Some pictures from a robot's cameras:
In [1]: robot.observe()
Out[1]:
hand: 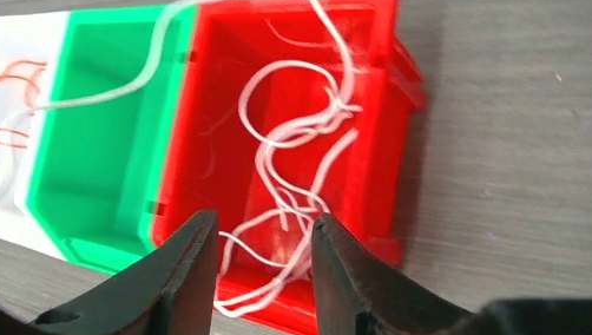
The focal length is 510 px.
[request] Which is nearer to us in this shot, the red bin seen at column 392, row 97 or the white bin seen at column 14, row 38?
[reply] the red bin
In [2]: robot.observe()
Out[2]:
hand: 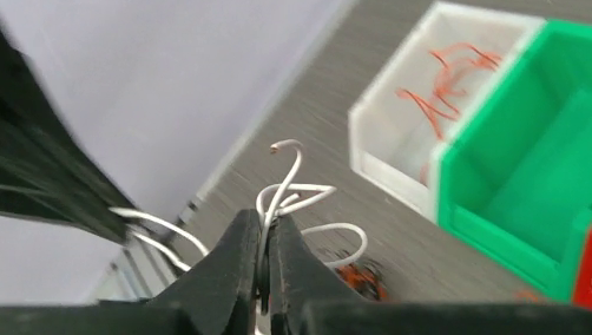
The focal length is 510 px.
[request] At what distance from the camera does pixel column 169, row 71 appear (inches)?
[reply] 28.7 inches
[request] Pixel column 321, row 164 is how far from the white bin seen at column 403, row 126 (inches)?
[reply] 4.7 inches
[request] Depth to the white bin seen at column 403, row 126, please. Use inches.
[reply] 20.9 inches
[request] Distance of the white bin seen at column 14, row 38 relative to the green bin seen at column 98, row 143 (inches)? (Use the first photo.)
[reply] 5.0 inches
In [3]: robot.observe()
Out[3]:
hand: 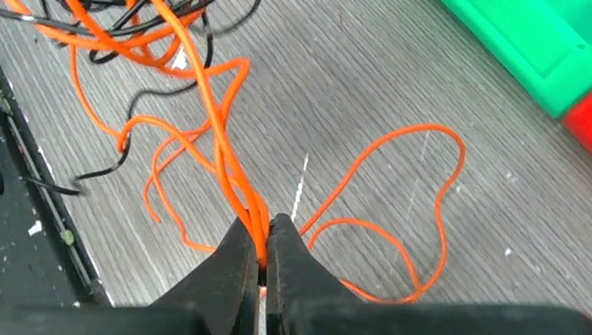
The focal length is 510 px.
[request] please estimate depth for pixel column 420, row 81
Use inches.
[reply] 10.1 inches
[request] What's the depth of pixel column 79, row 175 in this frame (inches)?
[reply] 11.2 inches
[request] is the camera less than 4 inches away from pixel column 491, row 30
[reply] no
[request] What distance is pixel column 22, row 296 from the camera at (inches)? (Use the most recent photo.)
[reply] 10.6 inches
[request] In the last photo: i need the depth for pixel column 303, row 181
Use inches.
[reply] 10.1 inches
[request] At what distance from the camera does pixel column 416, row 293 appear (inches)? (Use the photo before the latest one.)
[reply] 17.7 inches
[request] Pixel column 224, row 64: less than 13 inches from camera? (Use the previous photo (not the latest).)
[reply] no
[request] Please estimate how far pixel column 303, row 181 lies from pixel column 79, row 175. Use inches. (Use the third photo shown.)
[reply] 5.1 inches
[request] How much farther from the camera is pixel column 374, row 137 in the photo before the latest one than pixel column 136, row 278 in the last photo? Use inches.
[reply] 10.1 inches
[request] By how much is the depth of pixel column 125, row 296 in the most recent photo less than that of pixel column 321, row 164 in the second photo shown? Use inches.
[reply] 13.9 inches
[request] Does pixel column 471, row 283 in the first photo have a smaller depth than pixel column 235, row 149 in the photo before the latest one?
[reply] yes
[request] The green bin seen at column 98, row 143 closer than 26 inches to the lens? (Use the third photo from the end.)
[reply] yes
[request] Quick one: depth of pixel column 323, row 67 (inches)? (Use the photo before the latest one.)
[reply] 27.8 inches
